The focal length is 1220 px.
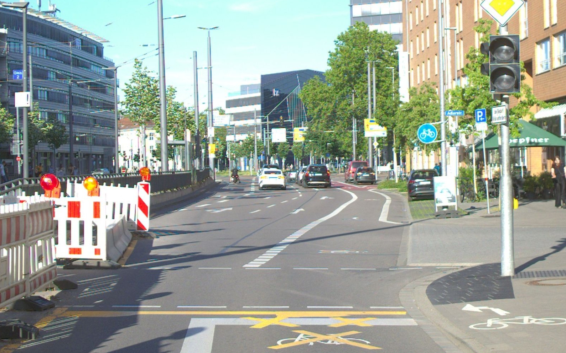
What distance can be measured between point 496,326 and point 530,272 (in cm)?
540

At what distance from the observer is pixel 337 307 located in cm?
1329

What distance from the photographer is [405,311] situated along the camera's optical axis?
12950 millimetres

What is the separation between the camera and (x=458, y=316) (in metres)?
12.3

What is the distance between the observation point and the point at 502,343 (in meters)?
10.1

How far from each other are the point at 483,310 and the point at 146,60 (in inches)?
1652

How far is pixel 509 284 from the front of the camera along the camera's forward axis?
49.1ft

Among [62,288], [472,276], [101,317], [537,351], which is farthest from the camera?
[472,276]

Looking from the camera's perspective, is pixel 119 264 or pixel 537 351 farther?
pixel 119 264

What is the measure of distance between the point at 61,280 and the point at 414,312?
4.30 m

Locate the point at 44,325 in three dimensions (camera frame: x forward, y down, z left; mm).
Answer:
(11516, 1406, 2260)

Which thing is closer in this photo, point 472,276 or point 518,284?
point 518,284

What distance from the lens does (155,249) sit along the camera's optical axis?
22.6m

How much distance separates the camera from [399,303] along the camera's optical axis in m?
13.8

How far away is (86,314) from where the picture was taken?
12.5 meters

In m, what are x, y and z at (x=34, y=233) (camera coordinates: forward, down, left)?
(12.69, 0.59, 2.59)

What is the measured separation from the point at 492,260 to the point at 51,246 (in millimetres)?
7934

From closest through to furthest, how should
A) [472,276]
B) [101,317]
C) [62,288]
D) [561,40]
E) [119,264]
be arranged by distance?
[101,317]
[62,288]
[472,276]
[119,264]
[561,40]

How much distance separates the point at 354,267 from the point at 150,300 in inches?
219

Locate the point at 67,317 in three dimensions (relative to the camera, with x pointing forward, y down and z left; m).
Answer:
(12.30, 1.42, 2.18)

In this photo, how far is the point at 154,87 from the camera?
174ft

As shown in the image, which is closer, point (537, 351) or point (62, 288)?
point (537, 351)

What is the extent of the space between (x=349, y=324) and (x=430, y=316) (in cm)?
111
